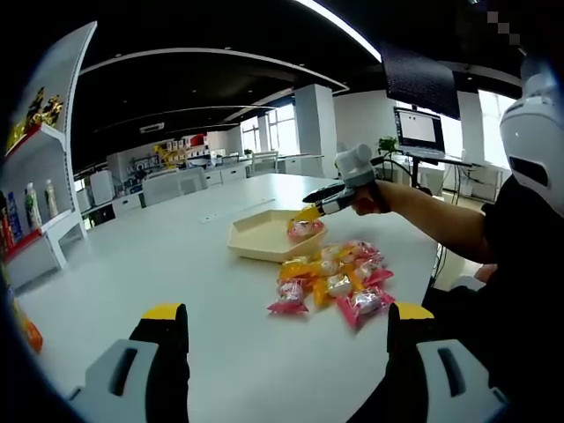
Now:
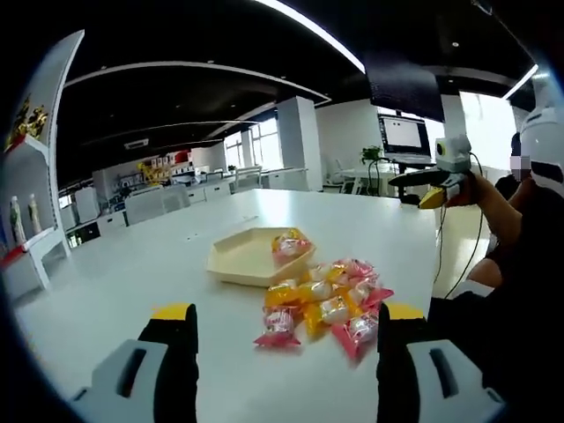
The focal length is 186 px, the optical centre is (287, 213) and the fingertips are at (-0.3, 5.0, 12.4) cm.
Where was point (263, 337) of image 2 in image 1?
[276, 305]
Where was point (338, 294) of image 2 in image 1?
[344, 271]
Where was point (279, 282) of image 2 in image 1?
[293, 258]
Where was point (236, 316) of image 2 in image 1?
[252, 287]
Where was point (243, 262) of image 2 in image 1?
[261, 239]
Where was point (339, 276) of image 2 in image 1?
[346, 256]
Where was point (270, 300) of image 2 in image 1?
[284, 273]
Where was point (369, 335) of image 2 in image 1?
[368, 307]
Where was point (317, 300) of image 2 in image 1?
[325, 275]
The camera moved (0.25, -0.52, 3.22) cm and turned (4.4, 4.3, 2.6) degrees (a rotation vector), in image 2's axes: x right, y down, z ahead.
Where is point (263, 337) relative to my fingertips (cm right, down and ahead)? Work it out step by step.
In image 1: (276, 305)
Lens distortion: too large to triangulate
Depth: about 16.7 cm
Right of the camera: about -2.5 cm
Down from the camera: about 13.4 cm
Offset = (right, down, depth) - fingertips = (-2.5, 13.4, 16.7) - (-0.3, 5.0, 12.4) = (-2.2, 8.4, 4.3) cm
Would closing now pinch that exact spot? no
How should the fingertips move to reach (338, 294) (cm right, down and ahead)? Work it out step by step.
In image 1: (344, 271)
Lens distortion: too large to triangulate
Depth: about 21.7 cm
Right of the camera: about 6.6 cm
Down from the camera: about 10.5 cm
Offset = (right, down, depth) - fingertips = (6.6, 10.5, 21.7) - (-0.3, 5.0, 12.4) = (6.9, 5.5, 9.3) cm
Would closing now pinch that exact spot? no
